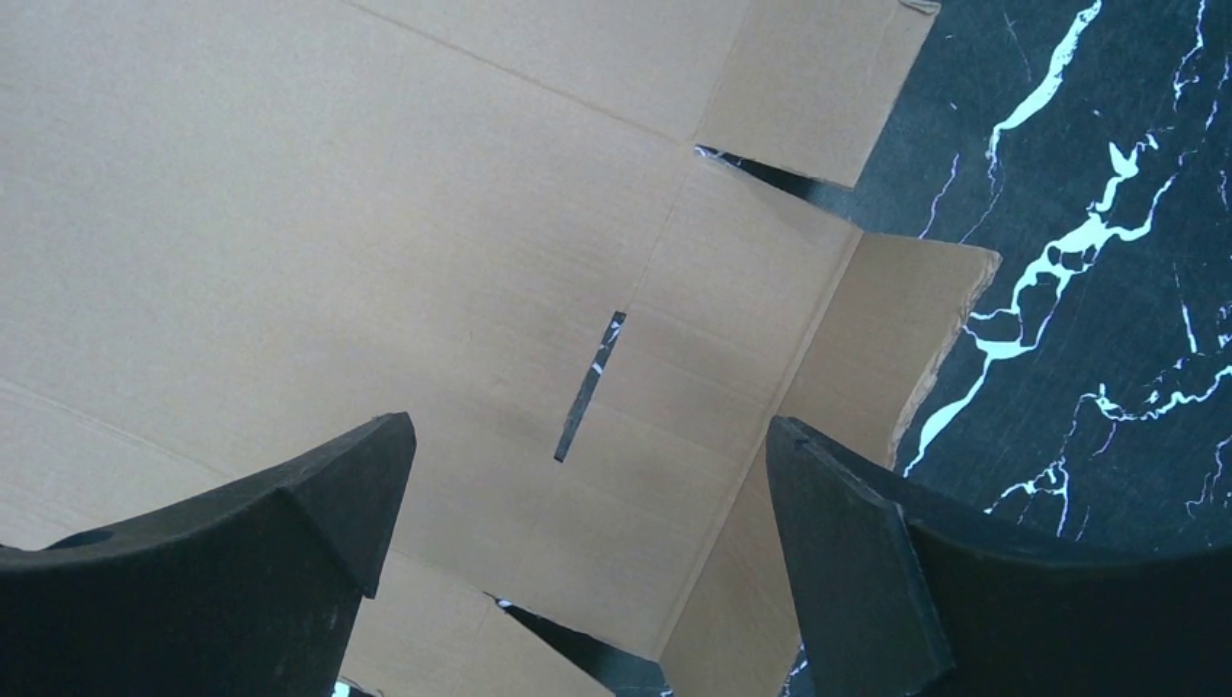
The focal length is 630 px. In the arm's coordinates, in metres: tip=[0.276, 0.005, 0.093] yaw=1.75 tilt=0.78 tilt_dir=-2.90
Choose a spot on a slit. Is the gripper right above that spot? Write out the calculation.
Slit: pixel (576, 414)
Going straight down, the gripper lands at: (606, 382)
Gap right in the image ≈ -0.011 m
Gap up in the image ≈ -0.011 m
Image right, in the arm's axes = (cos(yaw), sin(yaw)) = (cos(1.75), sin(1.75)) = (-0.178, 0.984)
Image up, in the arm's axes = (-sin(yaw), cos(yaw)) = (-0.984, -0.178)
Move = gap right * image right + gap up * image up = -0.011 * (-0.178, 0.984) + (-0.011) * (-0.984, -0.178) = (0.013, -0.009) m
Goal = tip + move = (0.276, 0.005) + (0.013, -0.009) = (0.289, -0.004) m
Distance to move = sqrt(0.013^2 + (-0.009)^2) = 0.016 m
Lined up (within 0.02 m)? 0.016 < 0.02, so yes
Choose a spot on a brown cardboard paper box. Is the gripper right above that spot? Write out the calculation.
Brown cardboard paper box: pixel (347, 206)
Going straight down, the gripper lands at: (606, 382)
Gap right in the image ≈ -0.091 m
Gap up in the image ≈ 0.063 m
Image right, in the arm's axes = (cos(yaw), sin(yaw)) = (cos(1.75), sin(1.75)) = (-0.178, 0.984)
Image up, in the arm's axes = (-sin(yaw), cos(yaw)) = (-0.984, -0.178)
Move = gap right * image right + gap up * image up = -0.091 * (-0.178, 0.984) + 0.063 * (-0.984, -0.178) = (-0.046, -0.101) m
Goal = tip + move = (0.276, 0.005) + (-0.046, -0.101) = (0.230, -0.096) m
Distance to move = sqrt((-0.046)^2 + (-0.101)^2) = 0.111 m
Lined up (within 0.02 m)? 0.111 >= 0.02, so no
